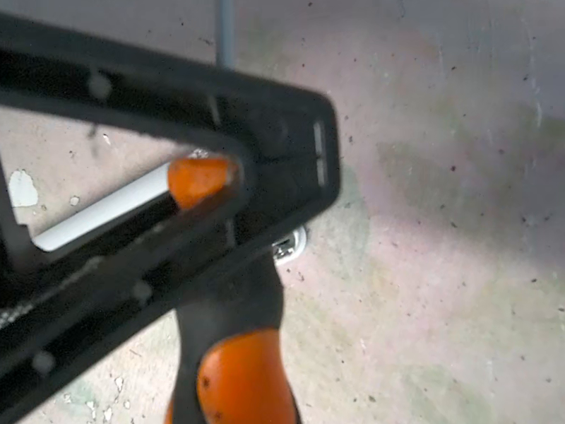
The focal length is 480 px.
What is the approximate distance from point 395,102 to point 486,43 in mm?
35

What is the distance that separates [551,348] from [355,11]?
0.439 feet

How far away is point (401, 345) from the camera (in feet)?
0.622

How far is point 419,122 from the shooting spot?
0.185 metres

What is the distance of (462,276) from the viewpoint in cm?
18.5

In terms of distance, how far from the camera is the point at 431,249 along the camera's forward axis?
0.186 m

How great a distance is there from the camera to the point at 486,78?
181 millimetres

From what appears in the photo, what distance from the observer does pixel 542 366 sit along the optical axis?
0.593ft

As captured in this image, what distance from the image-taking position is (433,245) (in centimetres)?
18.6

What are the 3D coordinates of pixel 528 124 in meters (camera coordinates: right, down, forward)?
(0.084, -0.028, 0.179)

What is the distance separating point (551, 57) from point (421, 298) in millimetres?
90

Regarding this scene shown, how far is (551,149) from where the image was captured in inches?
7.00

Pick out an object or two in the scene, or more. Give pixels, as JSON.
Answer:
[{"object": "screwdriver", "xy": [244, 405]}]

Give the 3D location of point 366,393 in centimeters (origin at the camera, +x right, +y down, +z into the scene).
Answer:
(3.2, 6.7, 19.3)

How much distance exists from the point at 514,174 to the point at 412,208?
35mm
